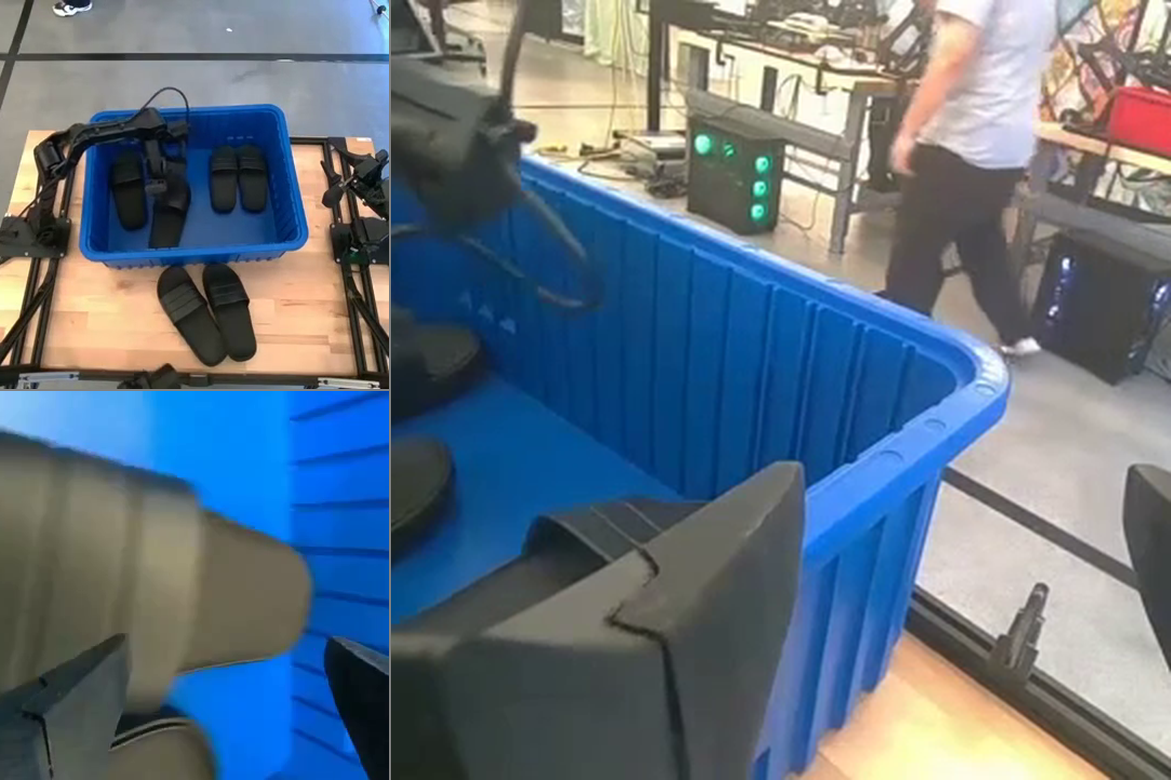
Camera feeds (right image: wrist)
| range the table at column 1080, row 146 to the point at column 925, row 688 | 2.82 m. |
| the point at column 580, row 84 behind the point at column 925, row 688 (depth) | 5.22 m. |
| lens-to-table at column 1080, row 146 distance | 2.70 m. |
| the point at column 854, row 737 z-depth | 0.38 m. |
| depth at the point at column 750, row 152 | 3.55 m. |
